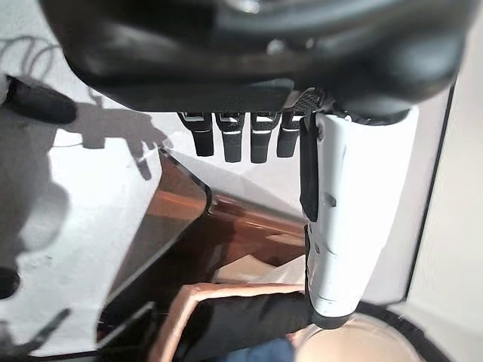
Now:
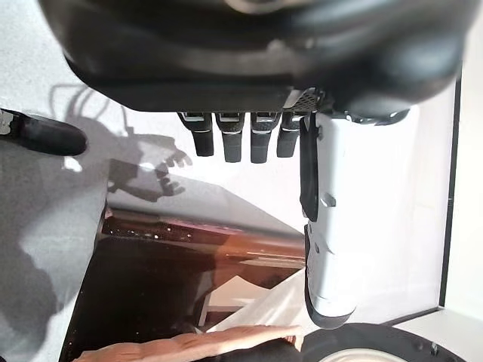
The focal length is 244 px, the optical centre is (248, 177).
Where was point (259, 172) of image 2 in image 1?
[277, 166]
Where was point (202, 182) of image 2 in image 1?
[230, 171]
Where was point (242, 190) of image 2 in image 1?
[262, 181]
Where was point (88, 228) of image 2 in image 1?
[135, 203]
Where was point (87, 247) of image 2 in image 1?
[134, 219]
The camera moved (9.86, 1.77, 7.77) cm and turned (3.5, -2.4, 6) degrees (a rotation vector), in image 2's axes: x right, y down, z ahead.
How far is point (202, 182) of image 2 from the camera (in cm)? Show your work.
Same point in image 1: (230, 171)
Lens distortion: small
Corrected for the turn = (230, 171) rotated by (-3.5, 2.4, -6) degrees = (240, 187)
Shift in x = 240 − 202 = 38 px
Pixels from centre = 240 − 248 = -8 px
Depth = (focal length × move right − pixels from centre × move ahead) / shift = (244 × 9.86 − (-8) × 7.77) / 38 = (2405.84 − (-62.16)) / 38 = 2468 / 38 = 64.9 cm
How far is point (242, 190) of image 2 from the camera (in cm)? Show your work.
Same point in image 1: (262, 181)
Lens distortion: small
Corrected for the turn = (262, 181) rotated by (-3.5, 2.4, -6) degrees = (273, 194)
Shift in x = 273 − 242 = 31 px
Pixels from centre = 273 − 248 = 25 px
Depth = (focal length × move right − pixels from centre × move ahead) / shift = (244 × 9.86 − 25 × 7.77) / 31 = (2405.84 − 194.25) / 31 = 2211.59 / 31 = 71.3 cm
